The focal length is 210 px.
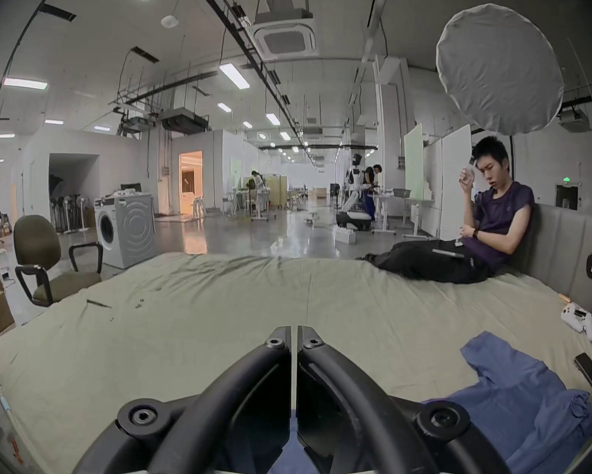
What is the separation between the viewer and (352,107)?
20.882 ft

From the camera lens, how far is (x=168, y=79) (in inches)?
172.92

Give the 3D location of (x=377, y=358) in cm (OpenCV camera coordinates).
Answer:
(17.3, 25.7, 39.1)

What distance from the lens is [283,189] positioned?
269.53 inches

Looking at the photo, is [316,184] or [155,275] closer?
[155,275]

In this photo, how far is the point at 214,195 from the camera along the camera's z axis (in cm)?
681.2

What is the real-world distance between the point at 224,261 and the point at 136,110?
7.066 metres

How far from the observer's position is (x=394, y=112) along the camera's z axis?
509.9cm

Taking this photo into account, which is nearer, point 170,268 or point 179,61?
point 170,268

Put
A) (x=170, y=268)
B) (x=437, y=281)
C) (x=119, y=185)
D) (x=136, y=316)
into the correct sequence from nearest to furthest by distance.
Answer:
(x=136, y=316) → (x=437, y=281) → (x=170, y=268) → (x=119, y=185)

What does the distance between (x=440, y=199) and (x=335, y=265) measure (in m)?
3.240

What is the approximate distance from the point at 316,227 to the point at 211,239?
7.252 feet

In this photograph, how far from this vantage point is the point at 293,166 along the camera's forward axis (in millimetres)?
6969

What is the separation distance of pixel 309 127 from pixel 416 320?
24.738 feet

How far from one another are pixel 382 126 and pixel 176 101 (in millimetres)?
6666

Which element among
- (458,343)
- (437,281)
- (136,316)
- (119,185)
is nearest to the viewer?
(458,343)

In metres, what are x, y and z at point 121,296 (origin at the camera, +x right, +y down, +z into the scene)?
(-0.625, 0.216, 0.588)

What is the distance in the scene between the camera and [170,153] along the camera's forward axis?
658.4cm

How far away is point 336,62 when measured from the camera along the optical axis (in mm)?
4899

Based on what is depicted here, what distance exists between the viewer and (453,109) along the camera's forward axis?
493.2 centimetres

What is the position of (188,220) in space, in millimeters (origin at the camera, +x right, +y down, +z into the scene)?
(-3089, -457, 5692)

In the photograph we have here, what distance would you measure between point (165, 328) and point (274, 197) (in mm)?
6639

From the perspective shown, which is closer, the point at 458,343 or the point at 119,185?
the point at 458,343
